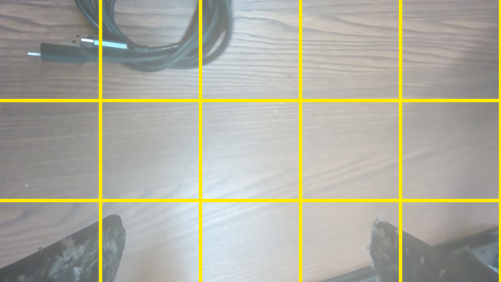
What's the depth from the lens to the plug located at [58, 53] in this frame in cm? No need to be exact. 16
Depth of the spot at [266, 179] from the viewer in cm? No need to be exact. 29
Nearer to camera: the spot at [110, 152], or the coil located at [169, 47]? coil located at [169, 47]
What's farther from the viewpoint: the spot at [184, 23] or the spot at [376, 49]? spot at [376, 49]
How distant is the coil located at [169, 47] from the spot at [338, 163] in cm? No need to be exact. 23
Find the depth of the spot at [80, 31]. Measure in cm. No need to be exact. 19
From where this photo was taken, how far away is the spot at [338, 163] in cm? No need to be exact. 32
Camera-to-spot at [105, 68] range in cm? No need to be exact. 20
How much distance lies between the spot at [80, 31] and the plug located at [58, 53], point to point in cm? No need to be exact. 4
